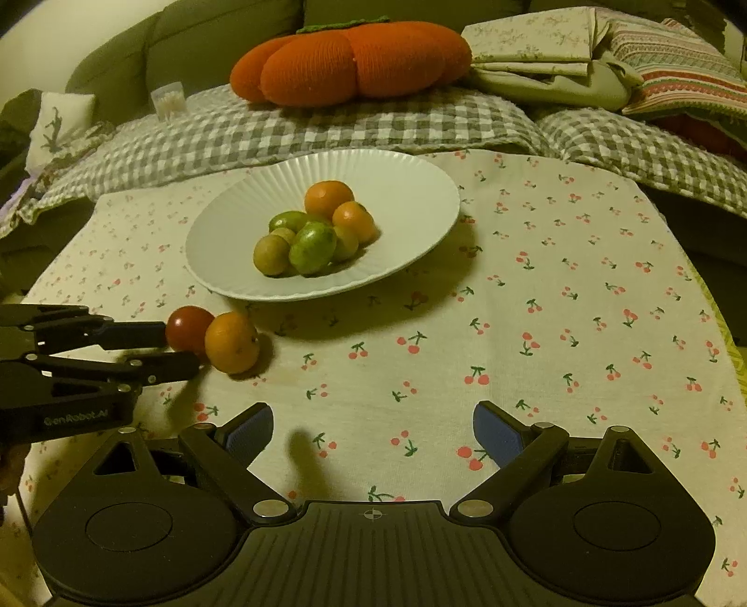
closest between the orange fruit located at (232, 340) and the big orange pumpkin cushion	the orange fruit
